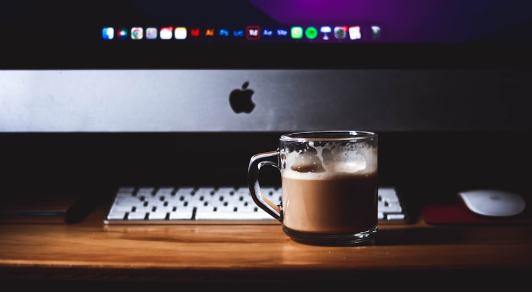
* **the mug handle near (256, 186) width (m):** 0.03
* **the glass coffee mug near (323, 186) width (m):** 0.11
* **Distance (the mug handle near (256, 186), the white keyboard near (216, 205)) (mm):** 65
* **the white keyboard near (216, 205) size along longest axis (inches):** 11
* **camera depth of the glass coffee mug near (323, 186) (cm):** 58
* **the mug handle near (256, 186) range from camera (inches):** 25
